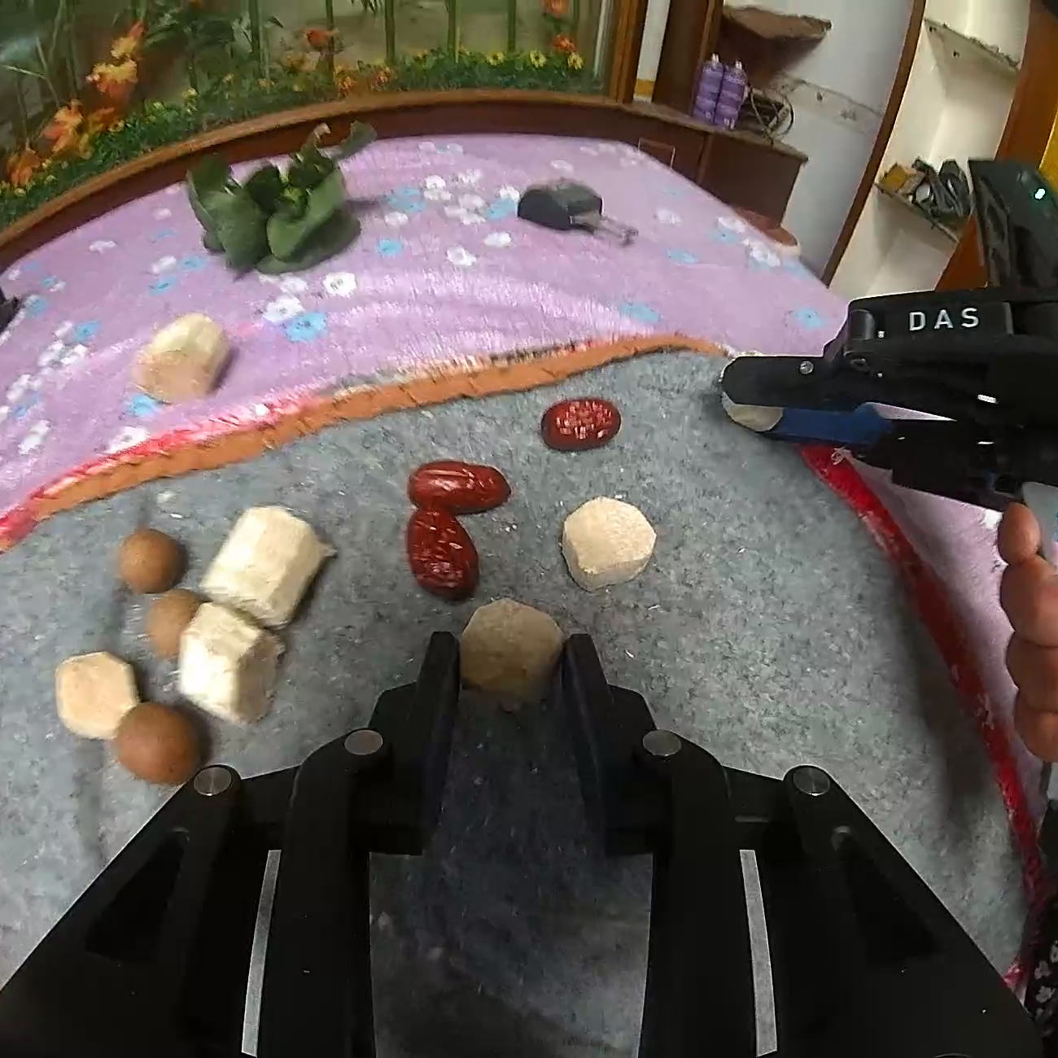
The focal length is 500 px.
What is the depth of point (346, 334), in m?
0.22
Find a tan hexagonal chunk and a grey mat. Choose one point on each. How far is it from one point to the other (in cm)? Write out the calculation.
Tan hexagonal chunk: at (512, 655), depth ≈ 11.7 cm
Grey mat: at (718, 651), depth ≈ 14.4 cm
Gap in the image plane ≈ 6.5 cm
Depth gap = 14.4 − 11.7 = 2.7 cm
Total distance = √(gap in the image plane² + depth gap²) = √(6.5² + 2.7²) = 7.0 cm
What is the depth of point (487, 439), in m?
0.18
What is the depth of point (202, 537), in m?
0.15
